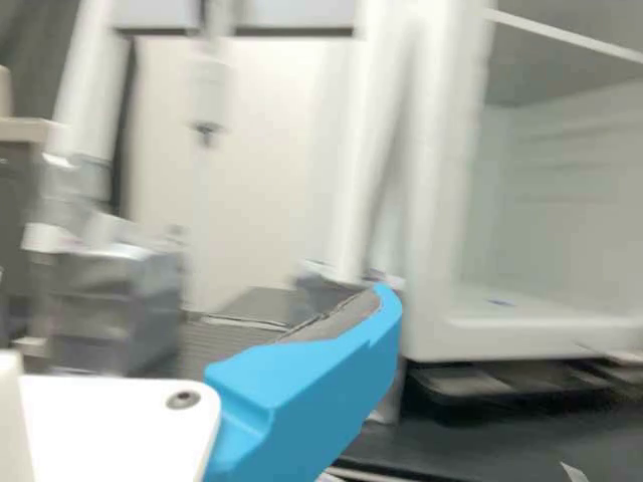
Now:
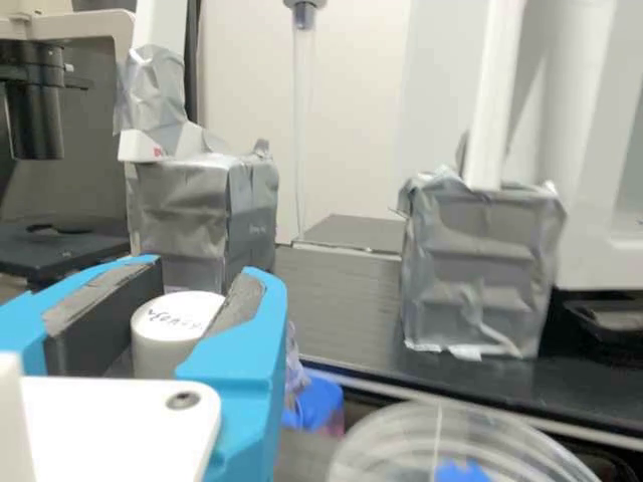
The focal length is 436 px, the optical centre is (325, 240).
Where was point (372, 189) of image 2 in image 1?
[293, 259]
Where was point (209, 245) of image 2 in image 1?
[111, 326]
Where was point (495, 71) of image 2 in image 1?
[351, 191]
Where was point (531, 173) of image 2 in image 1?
[393, 264]
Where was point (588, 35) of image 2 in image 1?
[422, 164]
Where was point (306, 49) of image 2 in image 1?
[206, 163]
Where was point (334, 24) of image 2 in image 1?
[258, 112]
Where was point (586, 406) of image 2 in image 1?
[421, 461]
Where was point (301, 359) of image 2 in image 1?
hidden
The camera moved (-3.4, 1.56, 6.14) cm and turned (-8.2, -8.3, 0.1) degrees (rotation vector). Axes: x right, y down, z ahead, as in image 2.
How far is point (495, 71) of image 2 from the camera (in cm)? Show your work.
In image 1: (351, 191)
Lens distortion: small
Without the rotation = (351, 191) rotated by (8.2, 8.3, -0.1) degrees = (417, 124)
Parallax in x = 417 − 495 = -78 px
Pixels from centre = 417 − 325 = 92 px
Depth = (focal length × move right − pixels from centre × move ahead) ÷ parallax = (436 × (-3.4) − 92 × 6.14) ÷ (-78) = (-1482.4 − 564.88) ÷ (-78) = -2047.28 ÷ (-78) = 26.2 cm
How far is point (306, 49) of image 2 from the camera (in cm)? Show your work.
In image 1: (206, 163)
Lens distortion: small
Without the rotation = (206, 163) rotated by (8.2, 8.3, -0.1) degrees = (269, 100)
Parallax in y = 100 − 49 = 51 px
Pixels from centre = 100 − 240 = -140 px
Depth = (focal length × move down − pixels from centre × move ahead) ÷ parallax = (436 × 1.56 − (-140) × 6.14) ÷ 51 = (680.16 − (-859.6)) ÷ 51 = 1539.76 ÷ 51 = 30.2 cm
